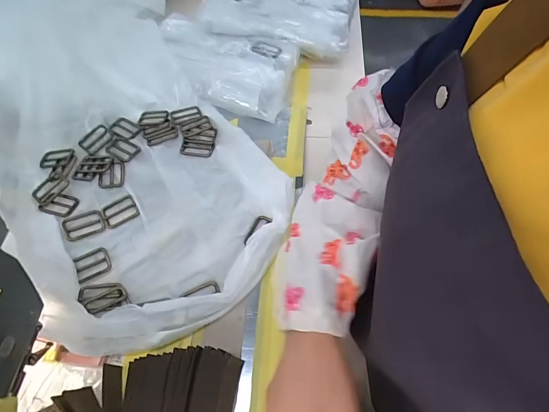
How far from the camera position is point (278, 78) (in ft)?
1.662

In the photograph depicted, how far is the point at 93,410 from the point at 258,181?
283mm

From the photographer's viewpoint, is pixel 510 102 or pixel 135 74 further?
pixel 135 74

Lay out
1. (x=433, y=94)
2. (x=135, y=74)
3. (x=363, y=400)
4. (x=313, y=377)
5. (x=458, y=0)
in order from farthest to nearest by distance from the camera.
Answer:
(x=458, y=0) → (x=135, y=74) → (x=363, y=400) → (x=313, y=377) → (x=433, y=94)

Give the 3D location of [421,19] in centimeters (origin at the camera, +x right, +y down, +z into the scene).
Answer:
(80.7, -102.3, 190.3)

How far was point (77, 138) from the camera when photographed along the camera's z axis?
489 mm

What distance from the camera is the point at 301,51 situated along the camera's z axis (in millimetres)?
553

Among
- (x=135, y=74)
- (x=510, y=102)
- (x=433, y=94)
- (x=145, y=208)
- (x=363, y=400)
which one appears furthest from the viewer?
(x=135, y=74)

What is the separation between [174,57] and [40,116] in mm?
197

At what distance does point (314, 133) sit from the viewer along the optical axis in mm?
515

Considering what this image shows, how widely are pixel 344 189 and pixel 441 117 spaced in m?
0.116

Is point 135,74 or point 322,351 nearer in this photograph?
point 322,351

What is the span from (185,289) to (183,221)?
0.082 m

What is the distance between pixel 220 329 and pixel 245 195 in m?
0.160

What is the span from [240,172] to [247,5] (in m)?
0.282

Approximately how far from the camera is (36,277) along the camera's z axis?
0.367 metres

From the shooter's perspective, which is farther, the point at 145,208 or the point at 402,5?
the point at 402,5

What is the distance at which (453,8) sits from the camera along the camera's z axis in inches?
81.90

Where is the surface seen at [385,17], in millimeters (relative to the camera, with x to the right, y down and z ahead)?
(618, -1049, 1933)

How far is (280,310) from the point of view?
282mm

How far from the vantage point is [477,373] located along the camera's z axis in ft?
0.517

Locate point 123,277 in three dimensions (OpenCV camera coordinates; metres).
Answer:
(-0.169, 0.080, 0.389)

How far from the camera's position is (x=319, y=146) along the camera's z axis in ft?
1.644
